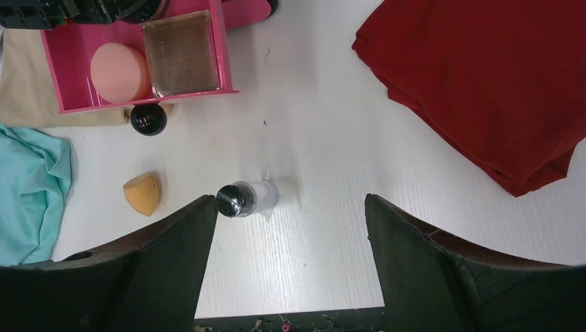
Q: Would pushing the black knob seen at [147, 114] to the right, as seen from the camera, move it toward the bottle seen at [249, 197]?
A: yes
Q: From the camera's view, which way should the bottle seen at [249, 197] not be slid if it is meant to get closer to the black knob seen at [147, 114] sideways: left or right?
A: right
